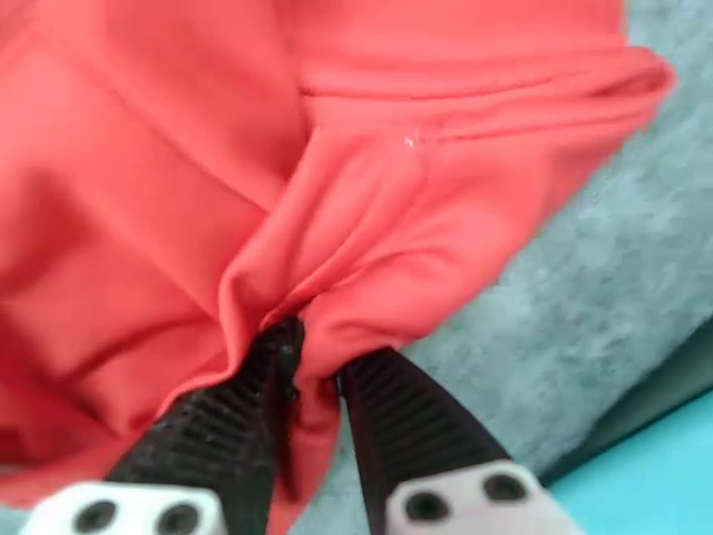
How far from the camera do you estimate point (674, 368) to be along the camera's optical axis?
13.1 cm

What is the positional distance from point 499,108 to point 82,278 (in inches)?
4.02

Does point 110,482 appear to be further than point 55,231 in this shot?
No

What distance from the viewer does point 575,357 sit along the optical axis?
133 mm

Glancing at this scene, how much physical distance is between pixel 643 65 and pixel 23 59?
128mm

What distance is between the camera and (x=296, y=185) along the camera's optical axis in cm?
11.3

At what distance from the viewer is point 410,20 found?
103mm

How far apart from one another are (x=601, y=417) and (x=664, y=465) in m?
0.019

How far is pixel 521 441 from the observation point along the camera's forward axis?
140mm

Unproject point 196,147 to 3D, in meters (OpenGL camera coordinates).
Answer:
(-0.033, 0.024, -0.110)

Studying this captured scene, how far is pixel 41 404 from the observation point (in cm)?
12.7

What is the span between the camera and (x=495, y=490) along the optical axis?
0.078 meters

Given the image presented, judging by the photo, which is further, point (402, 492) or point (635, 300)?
point (635, 300)

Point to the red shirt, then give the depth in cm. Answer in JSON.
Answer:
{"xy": [335, 180], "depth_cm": 11.4}

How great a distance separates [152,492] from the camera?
0.244 ft

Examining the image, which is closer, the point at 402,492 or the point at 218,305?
the point at 402,492

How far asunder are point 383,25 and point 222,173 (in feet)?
0.152

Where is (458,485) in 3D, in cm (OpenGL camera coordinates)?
(1.7, -3.4, -7.7)
